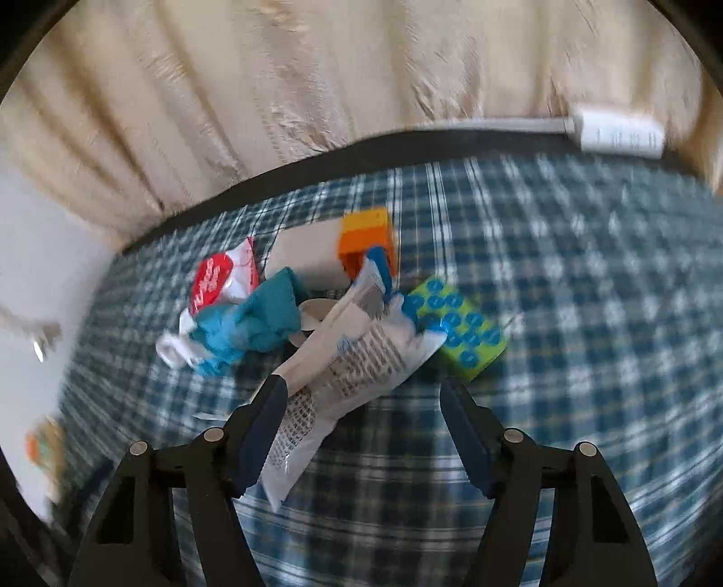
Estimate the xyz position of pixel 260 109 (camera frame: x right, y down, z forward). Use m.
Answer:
(-0.121, -0.235, 0.256)

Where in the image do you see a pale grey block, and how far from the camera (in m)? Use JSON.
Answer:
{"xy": [307, 258], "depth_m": 0.179}

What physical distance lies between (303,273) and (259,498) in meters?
0.148

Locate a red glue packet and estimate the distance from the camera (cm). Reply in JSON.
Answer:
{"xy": [217, 282], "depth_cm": 21.2}

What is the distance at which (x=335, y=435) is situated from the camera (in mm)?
141

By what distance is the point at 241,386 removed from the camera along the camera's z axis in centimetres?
17.6

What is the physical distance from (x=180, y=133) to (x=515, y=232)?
398mm

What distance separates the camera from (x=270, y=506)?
12.5 cm

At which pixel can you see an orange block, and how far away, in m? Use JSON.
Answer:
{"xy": [366, 235], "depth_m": 0.172}

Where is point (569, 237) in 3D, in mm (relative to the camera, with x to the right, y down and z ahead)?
(152, -50, 158)

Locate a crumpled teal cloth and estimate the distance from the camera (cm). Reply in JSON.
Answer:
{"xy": [258, 325], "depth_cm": 15.4}

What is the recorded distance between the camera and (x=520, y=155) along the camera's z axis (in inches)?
8.63

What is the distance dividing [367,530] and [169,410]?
0.186 m

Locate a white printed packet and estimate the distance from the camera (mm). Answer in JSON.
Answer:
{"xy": [353, 366], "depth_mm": 130}

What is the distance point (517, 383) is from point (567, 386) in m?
0.030

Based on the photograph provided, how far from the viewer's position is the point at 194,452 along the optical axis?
62 mm

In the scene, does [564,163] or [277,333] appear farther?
[564,163]

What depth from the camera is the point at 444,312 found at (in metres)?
0.145

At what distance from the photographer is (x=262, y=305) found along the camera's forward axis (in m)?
0.155

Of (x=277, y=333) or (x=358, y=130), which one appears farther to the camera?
(x=358, y=130)

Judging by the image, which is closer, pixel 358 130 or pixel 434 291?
pixel 434 291

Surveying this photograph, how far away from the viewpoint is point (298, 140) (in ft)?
0.993
